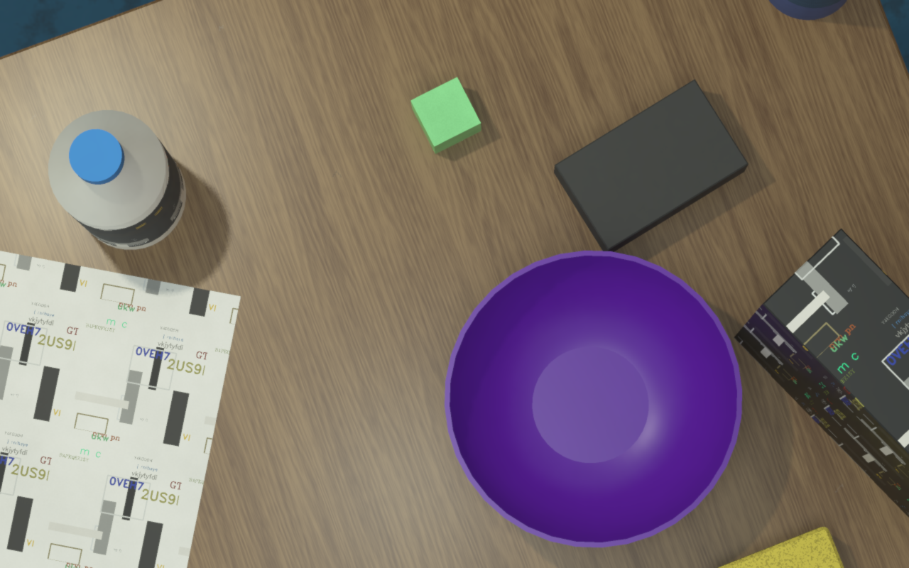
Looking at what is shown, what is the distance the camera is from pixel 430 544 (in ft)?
6.328

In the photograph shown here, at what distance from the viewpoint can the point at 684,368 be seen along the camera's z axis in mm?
1921

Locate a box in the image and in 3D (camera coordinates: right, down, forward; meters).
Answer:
(650, 167), at (0.119, -0.070, 1.914)

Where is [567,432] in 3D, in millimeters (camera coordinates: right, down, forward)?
(69, 91, 1930)

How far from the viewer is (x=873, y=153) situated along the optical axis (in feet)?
6.395

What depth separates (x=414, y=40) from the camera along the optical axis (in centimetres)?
196.1

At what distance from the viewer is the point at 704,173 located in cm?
191.3

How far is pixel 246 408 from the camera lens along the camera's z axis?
193.9 centimetres

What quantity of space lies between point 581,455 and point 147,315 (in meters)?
0.281

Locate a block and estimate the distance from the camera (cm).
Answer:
(446,115), 192.3 cm

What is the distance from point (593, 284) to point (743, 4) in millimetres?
203

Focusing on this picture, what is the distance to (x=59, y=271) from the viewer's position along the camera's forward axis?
1.949m

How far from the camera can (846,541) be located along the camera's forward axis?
1925 mm

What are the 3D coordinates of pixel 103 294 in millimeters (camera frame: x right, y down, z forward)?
(-216, 6, 1947)

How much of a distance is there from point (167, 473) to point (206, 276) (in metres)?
0.123

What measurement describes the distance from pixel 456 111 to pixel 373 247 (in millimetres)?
100
